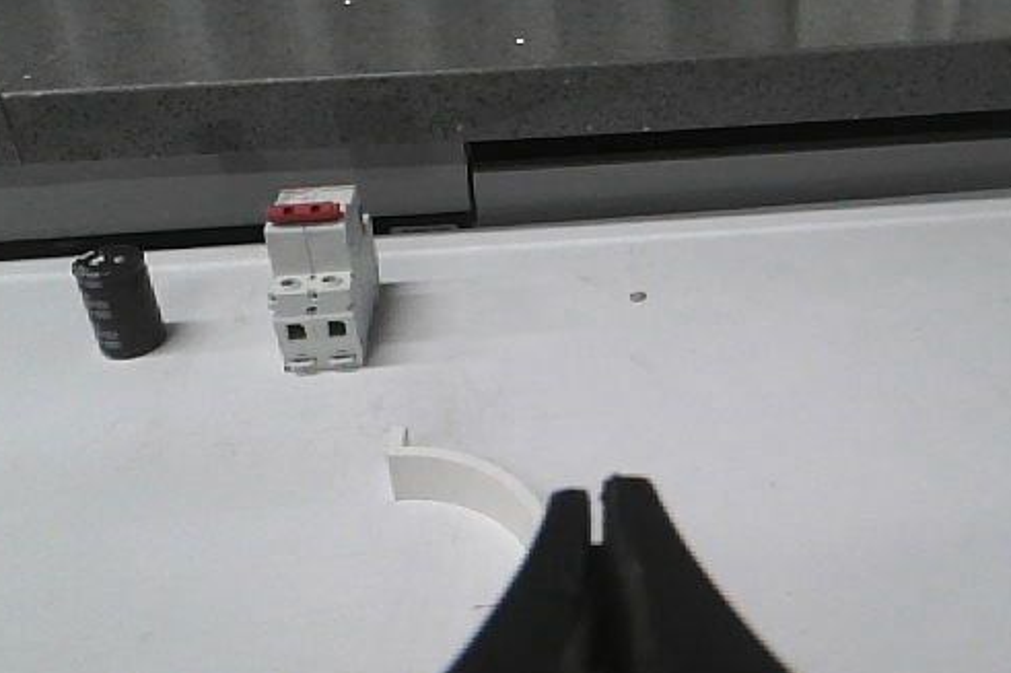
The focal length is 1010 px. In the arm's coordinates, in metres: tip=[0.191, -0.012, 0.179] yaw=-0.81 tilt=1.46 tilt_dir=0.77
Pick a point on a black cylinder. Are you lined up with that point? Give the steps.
Black cylinder: pixel (110, 276)
Where the gripper would land, going straight down: below the image
Gap right in the image ≈ -0.227 m
Gap up in the image ≈ 0.320 m
Image right, in the arm's axes = (cos(yaw), sin(yaw)) = (cos(-0.81), sin(-0.81)) = (0.689, -0.724)
Image up, in the arm's axes = (-sin(yaw), cos(yaw)) = (0.724, 0.689)
Move = gap right × image right + gap up × image up = -0.227 × (0.689, -0.724) + 0.320 × (0.724, 0.689) = (0.075, 0.385) m
Goal = tip + move = (0.191, -0.012) + (0.075, 0.385) = (0.266, 0.373) m
Distance to move = √(0.075² + 0.385²) = 0.392 m
Lined up (within 0.02 m)? 0.392 ≥ 0.02, so no
